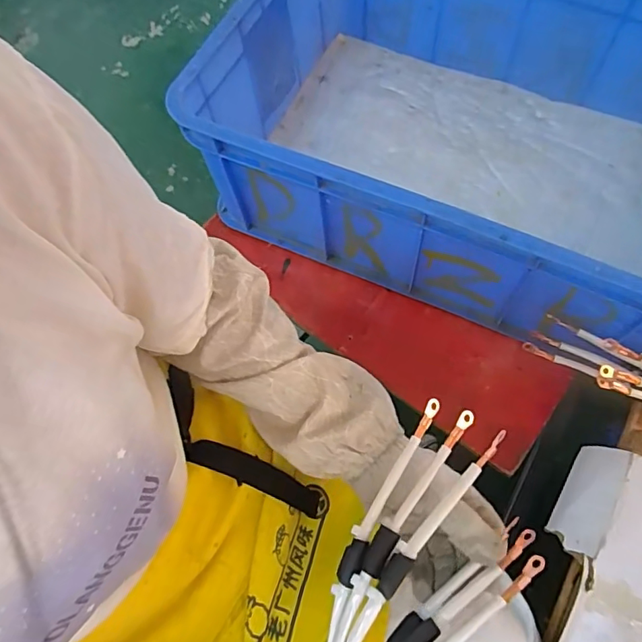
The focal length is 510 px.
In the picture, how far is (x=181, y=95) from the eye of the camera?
554 millimetres

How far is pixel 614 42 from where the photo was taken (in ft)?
2.129

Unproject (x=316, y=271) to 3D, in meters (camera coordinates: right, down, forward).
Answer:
(-0.004, -0.065, 0.671)

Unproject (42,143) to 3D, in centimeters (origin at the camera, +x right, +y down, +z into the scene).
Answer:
(-11.1, -7.1, 21.5)

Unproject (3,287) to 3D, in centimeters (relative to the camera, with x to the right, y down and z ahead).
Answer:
(-12.4, -1.3, 21.0)

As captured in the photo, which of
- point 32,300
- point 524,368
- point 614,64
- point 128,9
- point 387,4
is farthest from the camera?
point 128,9

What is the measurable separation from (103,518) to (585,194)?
688mm

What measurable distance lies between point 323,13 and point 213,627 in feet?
2.662

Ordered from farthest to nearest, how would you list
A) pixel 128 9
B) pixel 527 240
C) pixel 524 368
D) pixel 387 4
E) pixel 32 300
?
pixel 128 9 > pixel 387 4 > pixel 524 368 > pixel 527 240 > pixel 32 300

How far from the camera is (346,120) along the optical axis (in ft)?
2.488

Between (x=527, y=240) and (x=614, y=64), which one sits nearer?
(x=527, y=240)

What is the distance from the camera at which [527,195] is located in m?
0.675

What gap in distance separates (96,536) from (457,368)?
1.494 feet

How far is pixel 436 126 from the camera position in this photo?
0.732 metres

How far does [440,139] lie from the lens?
0.720m

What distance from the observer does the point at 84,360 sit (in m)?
0.246

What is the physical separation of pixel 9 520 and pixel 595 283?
47.1 cm

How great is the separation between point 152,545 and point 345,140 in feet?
1.945

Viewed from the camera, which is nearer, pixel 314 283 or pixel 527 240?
pixel 527 240

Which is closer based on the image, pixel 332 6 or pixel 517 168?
pixel 517 168

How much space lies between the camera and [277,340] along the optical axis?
16.70 inches

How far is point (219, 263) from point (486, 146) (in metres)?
0.483

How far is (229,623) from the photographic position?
1.322ft
